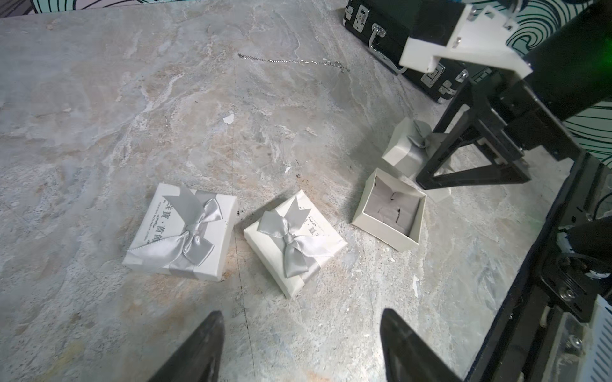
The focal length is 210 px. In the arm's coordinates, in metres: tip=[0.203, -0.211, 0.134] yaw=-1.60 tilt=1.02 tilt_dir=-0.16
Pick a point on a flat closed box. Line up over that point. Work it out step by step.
Flat closed box: pixel (180, 228)
Where the gripper would land: (275, 324)
Gap right in the image ≈ -0.092 m
Gap up in the image ≈ 0.067 m
Image right, in the arm's axes = (cos(yaw), sin(yaw)) = (cos(-1.60), sin(-1.60)) = (-0.029, -1.000)
Image up, in the arm's axes = (-sin(yaw), cos(yaw)) = (1.000, -0.029)
Move = gap right × image right + gap up × image up = -0.092 × (-0.029, -1.000) + 0.067 × (1.000, -0.029) = (0.070, 0.090) m
New position = tip + move = (0.203, -0.211) + (0.070, 0.090) = (0.273, -0.121) m
Length of the move = √(0.070² + 0.090²) = 0.114 m
Lined up to begin with (within 0.02 m)? 0.114 ≥ 0.02, so no
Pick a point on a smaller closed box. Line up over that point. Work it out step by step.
Smaller closed box: pixel (294, 241)
Where the gripper would land: (275, 324)
Gap right in the image ≈ 0.009 m
Gap up in the image ≈ 0.061 m
Image right, in the arm's axes = (cos(yaw), sin(yaw)) = (cos(-1.60), sin(-1.60)) = (-0.029, -1.000)
Image up, in the arm's axes = (-sin(yaw), cos(yaw)) = (1.000, -0.029)
Move = gap right × image right + gap up × image up = 0.009 × (-0.029, -1.000) + 0.061 × (1.000, -0.029) = (0.061, -0.011) m
New position = tip + move = (0.203, -0.211) + (0.061, -0.011) = (0.264, -0.222) m
Length of the move = √(0.061² + (-0.011)²) = 0.062 m
Lined up to begin with (within 0.02 m)? 0.062 ≥ 0.02, so no
